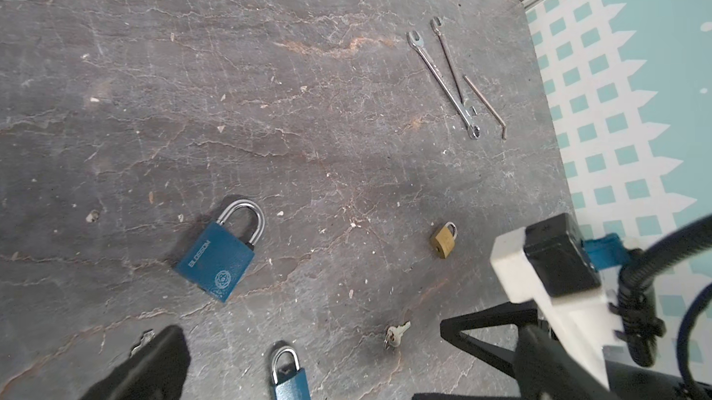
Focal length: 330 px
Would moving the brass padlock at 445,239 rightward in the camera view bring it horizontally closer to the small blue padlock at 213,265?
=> No.
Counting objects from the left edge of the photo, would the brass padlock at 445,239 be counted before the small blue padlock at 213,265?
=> No.
